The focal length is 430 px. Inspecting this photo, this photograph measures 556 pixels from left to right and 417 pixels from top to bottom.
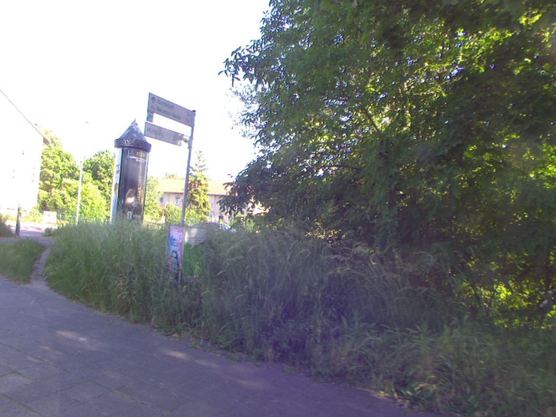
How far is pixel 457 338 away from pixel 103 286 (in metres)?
4.88

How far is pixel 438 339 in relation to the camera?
552cm

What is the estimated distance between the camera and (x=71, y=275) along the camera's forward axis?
7.03 metres

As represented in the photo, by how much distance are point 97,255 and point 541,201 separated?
258 inches

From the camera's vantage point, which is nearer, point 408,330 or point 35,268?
point 408,330

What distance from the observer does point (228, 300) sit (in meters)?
5.62

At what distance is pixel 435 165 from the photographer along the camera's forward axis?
624 cm

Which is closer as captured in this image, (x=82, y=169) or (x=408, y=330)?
(x=408, y=330)

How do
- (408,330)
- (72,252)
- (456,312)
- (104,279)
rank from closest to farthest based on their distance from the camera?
(408,330) → (456,312) → (104,279) → (72,252)

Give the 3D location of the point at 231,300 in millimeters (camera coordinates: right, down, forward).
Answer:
(-623, 1173, 5648)

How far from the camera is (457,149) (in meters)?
6.11

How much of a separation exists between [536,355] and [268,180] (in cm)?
548

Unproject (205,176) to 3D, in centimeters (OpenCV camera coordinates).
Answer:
(-1008, -416, 5940)

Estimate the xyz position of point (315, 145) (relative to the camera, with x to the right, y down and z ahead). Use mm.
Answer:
(822, -1353, 9886)

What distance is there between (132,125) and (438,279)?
16.0 metres

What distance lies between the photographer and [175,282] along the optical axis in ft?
19.6

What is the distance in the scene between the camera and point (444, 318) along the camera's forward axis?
563cm

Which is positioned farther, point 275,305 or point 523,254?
point 523,254

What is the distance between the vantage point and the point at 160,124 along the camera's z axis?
20.6 feet

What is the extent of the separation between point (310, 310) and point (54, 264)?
5.54 metres

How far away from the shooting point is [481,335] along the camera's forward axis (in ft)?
16.1

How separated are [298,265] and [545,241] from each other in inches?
129

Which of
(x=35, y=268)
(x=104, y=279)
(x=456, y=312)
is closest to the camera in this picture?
(x=456, y=312)
